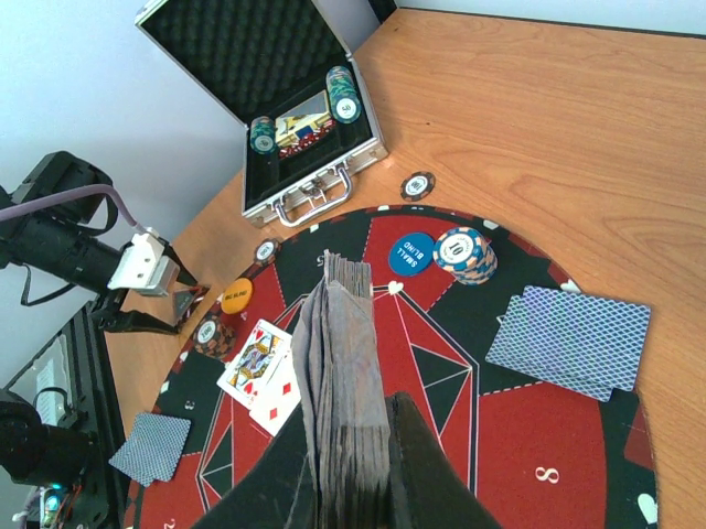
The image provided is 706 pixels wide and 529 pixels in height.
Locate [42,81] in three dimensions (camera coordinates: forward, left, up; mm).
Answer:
(566, 411, 241)

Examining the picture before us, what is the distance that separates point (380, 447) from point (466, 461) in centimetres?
27.5

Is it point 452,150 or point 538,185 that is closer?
point 538,185

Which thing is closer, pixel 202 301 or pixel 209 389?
pixel 209 389

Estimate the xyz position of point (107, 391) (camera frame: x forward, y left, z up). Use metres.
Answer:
(0.576, 0.330, -0.174)

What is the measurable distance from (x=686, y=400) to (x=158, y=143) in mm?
716

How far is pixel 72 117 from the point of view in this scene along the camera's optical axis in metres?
0.60

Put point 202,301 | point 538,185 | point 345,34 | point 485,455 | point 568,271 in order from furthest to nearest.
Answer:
point 345,34
point 202,301
point 538,185
point 568,271
point 485,455

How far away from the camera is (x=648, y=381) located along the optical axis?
0.28 m

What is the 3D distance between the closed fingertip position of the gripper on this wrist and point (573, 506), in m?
0.24

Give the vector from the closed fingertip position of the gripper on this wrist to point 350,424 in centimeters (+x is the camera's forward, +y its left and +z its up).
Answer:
(-2.0, 0.2, 0.4)

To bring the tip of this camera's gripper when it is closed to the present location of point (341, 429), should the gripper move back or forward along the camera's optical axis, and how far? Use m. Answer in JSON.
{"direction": "back", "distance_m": 0.021}

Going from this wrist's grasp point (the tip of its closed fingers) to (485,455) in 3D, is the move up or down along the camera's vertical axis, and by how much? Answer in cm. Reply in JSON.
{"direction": "down", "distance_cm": 10.4}

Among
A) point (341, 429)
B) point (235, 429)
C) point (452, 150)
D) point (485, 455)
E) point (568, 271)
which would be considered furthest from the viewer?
point (452, 150)

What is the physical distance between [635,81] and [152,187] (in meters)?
0.67

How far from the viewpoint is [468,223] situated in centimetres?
41.2

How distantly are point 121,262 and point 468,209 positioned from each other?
0.39m

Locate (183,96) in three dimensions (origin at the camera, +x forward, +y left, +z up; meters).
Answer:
(0.665, 0.262, 0.258)

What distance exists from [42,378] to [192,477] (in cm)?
42.5

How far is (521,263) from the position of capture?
0.36 m

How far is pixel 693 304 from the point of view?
28.6cm

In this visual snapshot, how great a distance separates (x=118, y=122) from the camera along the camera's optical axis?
63.7 cm

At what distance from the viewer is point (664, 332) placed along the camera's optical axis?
286 millimetres

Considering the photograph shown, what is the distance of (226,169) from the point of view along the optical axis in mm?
760

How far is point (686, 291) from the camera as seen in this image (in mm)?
291

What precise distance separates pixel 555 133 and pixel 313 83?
0.37m

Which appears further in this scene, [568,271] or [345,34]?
[345,34]
